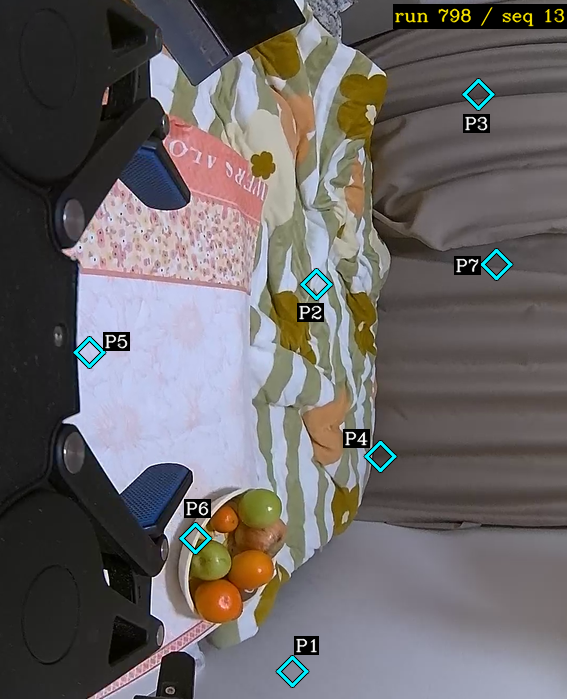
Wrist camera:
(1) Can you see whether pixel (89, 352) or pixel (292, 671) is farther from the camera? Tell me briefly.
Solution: Pixel (292, 671) is the farther one.
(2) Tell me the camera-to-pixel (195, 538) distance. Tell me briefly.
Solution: The depth is 0.404 meters.
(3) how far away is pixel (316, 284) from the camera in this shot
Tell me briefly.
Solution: 1.082 meters from the camera.
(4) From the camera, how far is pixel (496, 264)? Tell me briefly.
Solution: It's 1.302 meters away.
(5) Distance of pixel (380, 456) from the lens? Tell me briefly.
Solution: Pixel (380, 456) sits about 1.670 meters away.
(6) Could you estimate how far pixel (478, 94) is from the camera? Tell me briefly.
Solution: 1.175 meters.
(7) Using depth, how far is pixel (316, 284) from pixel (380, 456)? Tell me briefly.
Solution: About 0.939 meters, straight-line.
